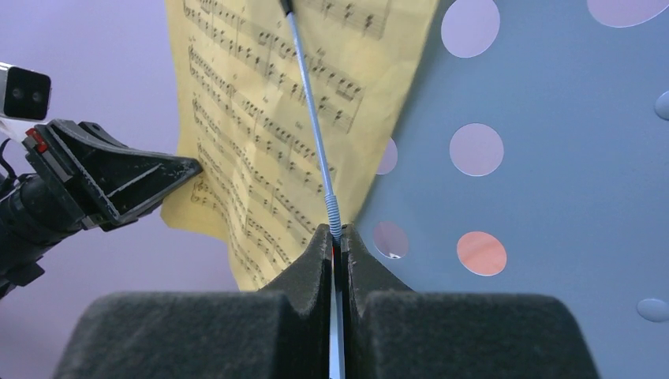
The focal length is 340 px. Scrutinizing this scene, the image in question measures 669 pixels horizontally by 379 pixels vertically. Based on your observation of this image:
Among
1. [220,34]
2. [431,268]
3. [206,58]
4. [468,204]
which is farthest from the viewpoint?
[206,58]

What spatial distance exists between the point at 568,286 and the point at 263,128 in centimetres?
16.3

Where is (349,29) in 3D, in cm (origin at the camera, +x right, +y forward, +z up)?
(0.4, 13.9, 6.8)

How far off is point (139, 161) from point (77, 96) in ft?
1.718

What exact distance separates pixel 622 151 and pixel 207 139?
0.846 feet

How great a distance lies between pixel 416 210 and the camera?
0.501 feet

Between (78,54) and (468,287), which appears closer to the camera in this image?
(468,287)

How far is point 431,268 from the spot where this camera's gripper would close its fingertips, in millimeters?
47

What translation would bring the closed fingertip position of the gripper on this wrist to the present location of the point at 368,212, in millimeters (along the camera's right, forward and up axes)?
(15, 20, 7)

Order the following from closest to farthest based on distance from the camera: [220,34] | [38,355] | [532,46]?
[532,46] → [220,34] → [38,355]

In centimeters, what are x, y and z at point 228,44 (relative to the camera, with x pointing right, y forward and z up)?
(-6.6, 19.9, 8.8)

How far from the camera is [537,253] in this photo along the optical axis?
126 mm

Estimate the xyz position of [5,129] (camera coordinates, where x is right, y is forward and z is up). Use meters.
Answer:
(-0.271, 0.274, 0.053)

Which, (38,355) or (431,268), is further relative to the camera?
(38,355)

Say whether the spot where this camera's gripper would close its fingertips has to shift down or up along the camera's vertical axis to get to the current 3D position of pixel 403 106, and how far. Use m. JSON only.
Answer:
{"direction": "up", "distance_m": 0.051}

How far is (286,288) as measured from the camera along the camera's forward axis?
8.0 cm

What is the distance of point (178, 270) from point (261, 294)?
822 millimetres

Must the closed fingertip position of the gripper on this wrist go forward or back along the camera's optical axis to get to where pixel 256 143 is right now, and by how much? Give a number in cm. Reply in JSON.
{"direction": "forward", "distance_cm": 5.4}

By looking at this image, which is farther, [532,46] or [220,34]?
[220,34]

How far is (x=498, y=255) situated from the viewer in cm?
13.6

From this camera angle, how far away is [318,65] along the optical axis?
0.507ft

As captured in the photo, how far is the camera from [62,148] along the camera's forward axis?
281 millimetres

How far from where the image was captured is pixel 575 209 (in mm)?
114

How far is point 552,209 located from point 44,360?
2.918ft

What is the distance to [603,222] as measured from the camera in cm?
11.0

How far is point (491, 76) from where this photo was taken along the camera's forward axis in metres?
0.117

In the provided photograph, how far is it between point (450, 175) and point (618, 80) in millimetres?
59
